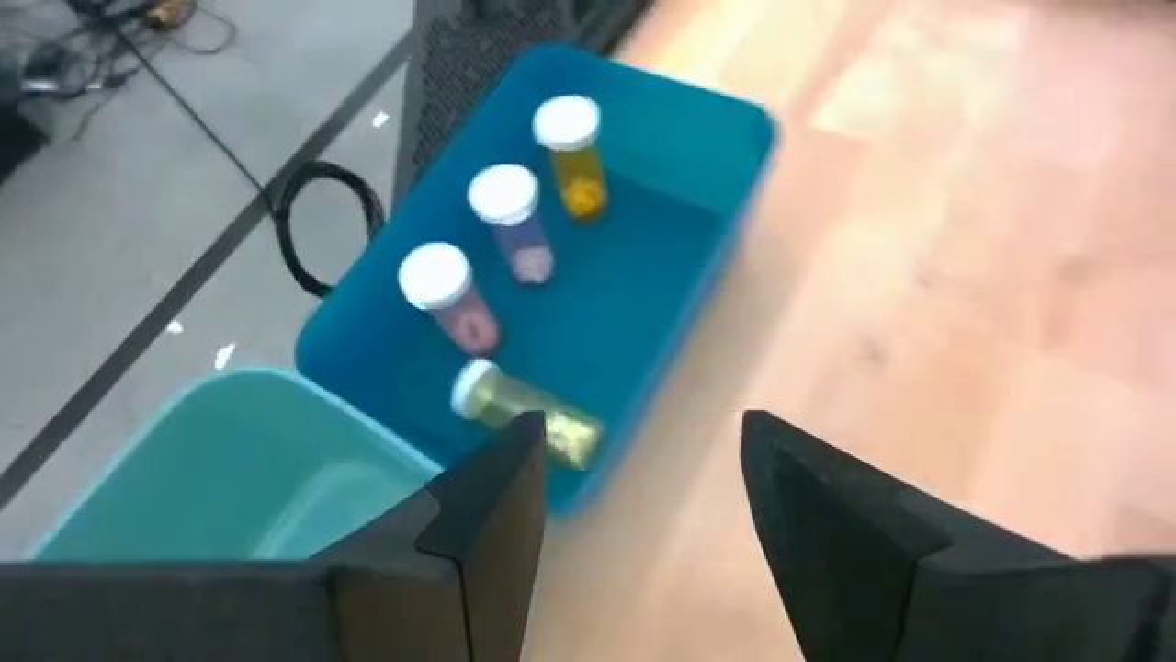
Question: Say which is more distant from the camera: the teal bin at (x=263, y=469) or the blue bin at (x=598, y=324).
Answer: blue bin

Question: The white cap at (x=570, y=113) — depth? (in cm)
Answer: 25.5

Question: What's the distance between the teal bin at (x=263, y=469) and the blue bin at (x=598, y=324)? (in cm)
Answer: 15.5

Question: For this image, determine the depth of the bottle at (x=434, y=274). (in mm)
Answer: 231

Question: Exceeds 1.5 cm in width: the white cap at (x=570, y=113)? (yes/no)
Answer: yes

